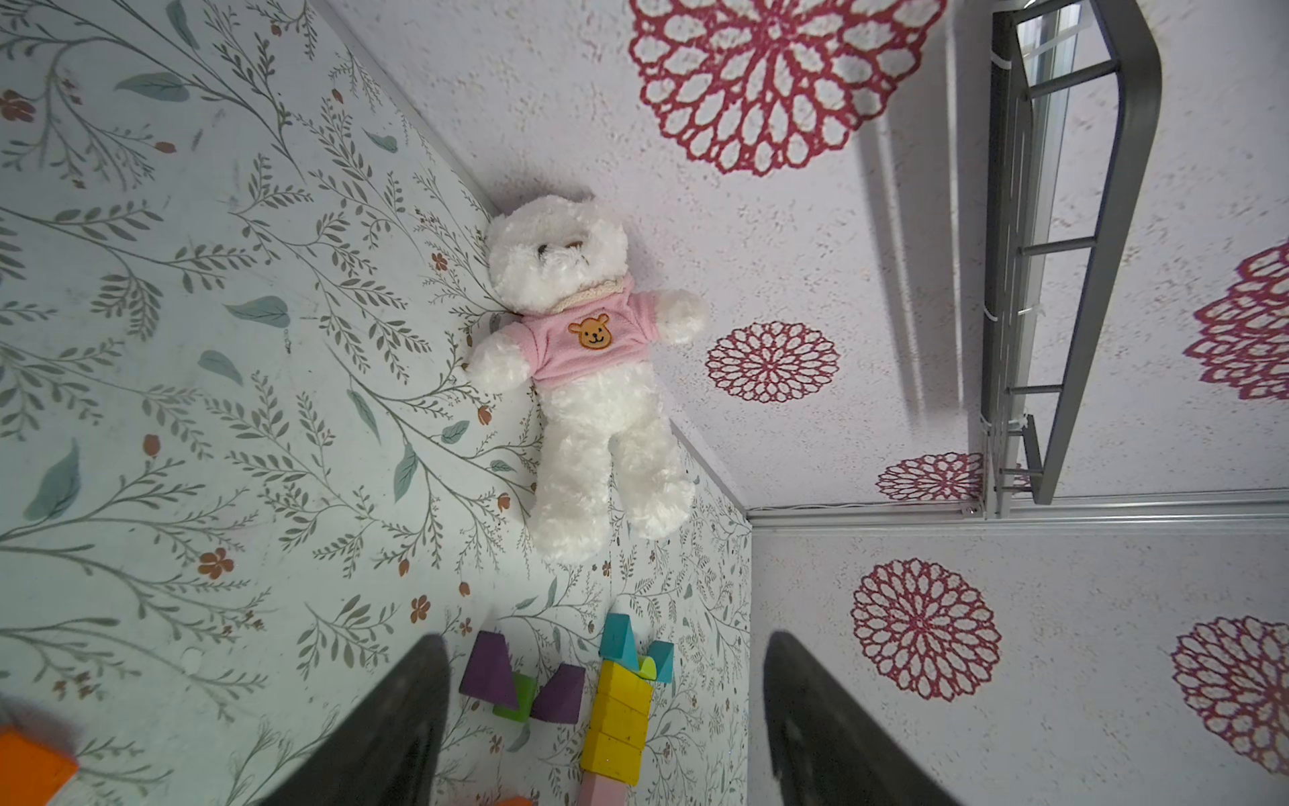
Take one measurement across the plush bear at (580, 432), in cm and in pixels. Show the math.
Real size ≈ 29.1 cm
Edges: (572, 561), (596, 204)
Apparent size = √((596 - 572)² + (561 - 204)²) = 358 px
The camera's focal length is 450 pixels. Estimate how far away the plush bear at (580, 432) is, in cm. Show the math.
Depth = focal length · real size / apparent size = 450 · 29.1 / 358 = 36.6 cm
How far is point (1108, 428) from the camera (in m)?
0.578
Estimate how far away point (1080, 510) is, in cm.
70.3
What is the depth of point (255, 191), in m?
0.272
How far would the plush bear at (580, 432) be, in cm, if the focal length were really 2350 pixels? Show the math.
Depth = focal length · real size / apparent size = 2350 · 29.1 / 358 = 191.0 cm
